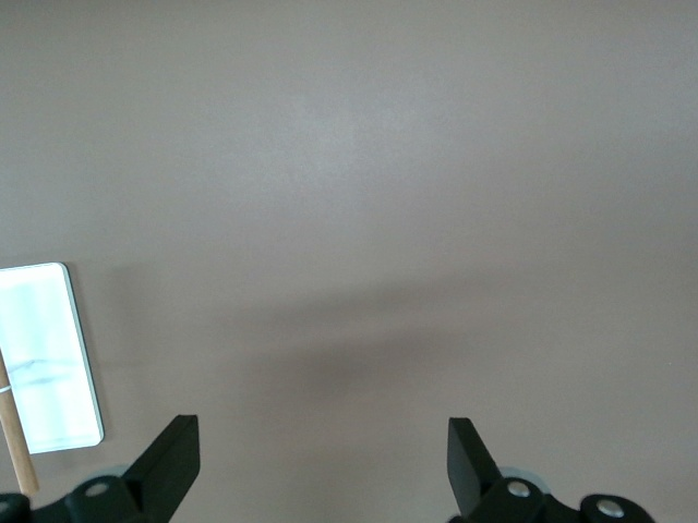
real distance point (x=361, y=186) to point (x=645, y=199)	346 millimeters
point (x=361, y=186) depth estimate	505 millimeters
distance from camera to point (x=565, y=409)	550 millimeters
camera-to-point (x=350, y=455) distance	556 millimeters
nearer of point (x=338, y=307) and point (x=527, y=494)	point (x=527, y=494)
